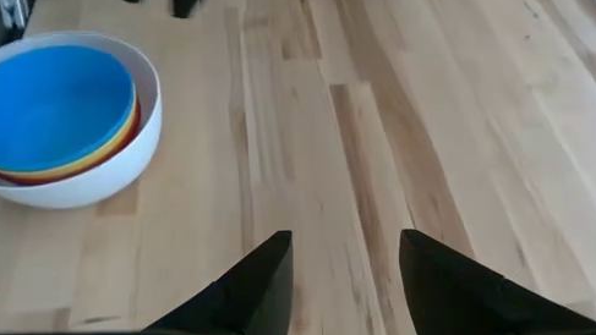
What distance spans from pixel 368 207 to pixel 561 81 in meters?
0.292

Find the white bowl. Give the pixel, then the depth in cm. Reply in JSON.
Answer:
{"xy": [99, 179], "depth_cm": 29.8}

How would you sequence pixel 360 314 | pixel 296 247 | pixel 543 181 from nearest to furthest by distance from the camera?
pixel 360 314, pixel 296 247, pixel 543 181

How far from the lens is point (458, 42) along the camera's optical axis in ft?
1.548

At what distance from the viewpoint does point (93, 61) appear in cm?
33.1

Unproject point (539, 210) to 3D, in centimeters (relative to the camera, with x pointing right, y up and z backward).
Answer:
(21.7, -3.9, -34.6)

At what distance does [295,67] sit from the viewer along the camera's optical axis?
17.05 inches

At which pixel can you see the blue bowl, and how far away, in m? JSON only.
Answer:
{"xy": [44, 102], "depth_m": 0.344}

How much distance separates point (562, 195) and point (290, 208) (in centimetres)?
25.2

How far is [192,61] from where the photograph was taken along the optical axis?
0.432 metres

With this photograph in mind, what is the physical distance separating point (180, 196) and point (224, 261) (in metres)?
0.071

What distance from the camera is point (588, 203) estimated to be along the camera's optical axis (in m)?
0.352

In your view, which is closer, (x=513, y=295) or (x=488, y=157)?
(x=513, y=295)

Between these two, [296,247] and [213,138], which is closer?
[296,247]

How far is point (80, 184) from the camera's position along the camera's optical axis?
0.944 ft

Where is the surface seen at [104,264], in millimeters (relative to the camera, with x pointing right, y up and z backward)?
(-146, -74, -304)

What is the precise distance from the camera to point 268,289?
0.232 feet

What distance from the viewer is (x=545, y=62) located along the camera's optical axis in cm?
45.8

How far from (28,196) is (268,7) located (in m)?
0.335
